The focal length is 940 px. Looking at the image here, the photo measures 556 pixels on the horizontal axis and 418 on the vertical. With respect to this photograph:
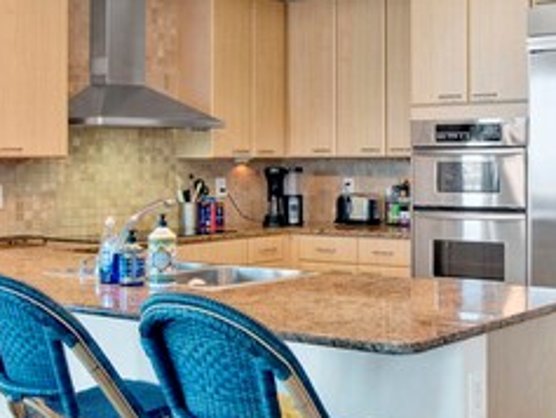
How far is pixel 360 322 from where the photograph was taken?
7.41ft

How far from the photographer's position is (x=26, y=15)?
4.70m

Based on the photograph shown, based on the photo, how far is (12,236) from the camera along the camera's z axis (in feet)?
16.5

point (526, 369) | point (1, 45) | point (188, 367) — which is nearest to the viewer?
point (188, 367)

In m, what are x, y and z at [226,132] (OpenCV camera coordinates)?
(-0.28, -0.45, 5.61)

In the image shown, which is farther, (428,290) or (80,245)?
(80,245)

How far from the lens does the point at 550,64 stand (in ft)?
14.1

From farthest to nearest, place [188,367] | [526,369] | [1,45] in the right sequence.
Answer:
[1,45] > [526,369] > [188,367]

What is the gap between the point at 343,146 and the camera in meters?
5.67

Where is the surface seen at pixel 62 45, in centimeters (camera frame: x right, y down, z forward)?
(-102, -80, 484)

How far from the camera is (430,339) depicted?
79.5 inches

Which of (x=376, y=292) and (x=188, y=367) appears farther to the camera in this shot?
(x=376, y=292)

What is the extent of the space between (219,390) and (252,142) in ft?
12.4

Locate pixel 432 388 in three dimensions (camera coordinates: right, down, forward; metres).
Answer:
(0.37, 0.43, 2.26)

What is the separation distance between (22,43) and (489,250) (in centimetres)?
243

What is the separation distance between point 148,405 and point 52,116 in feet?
8.64

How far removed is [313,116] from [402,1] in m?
0.91

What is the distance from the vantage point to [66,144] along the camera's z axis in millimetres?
4901

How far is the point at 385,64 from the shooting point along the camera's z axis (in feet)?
18.0

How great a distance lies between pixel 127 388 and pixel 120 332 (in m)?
0.54

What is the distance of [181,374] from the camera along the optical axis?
6.91 ft

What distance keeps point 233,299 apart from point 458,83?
8.17 ft
